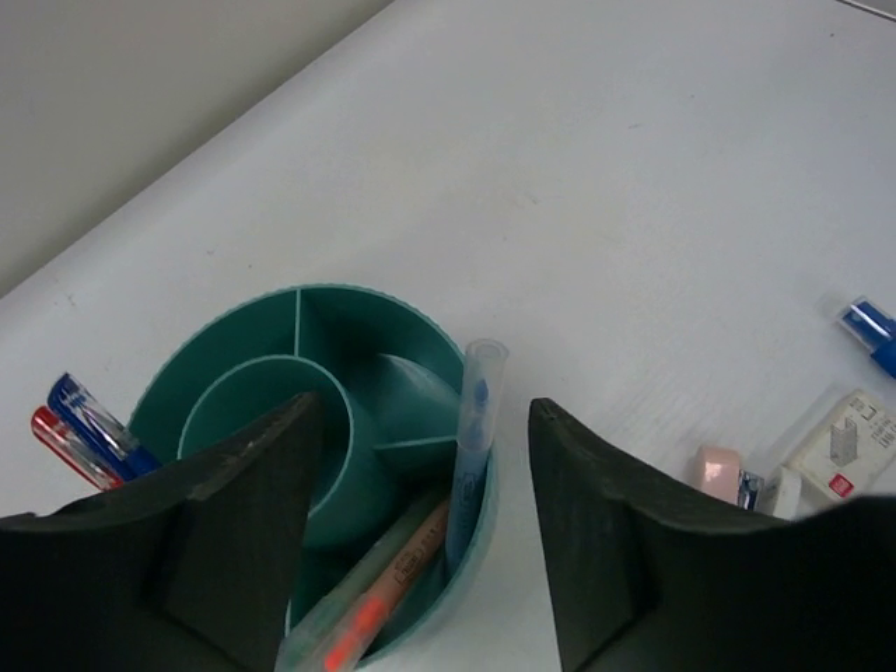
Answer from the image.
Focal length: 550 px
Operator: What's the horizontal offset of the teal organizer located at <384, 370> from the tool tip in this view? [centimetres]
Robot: left: 2.3 centimetres
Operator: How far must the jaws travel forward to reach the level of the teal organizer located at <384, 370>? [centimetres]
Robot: 7.7 centimetres
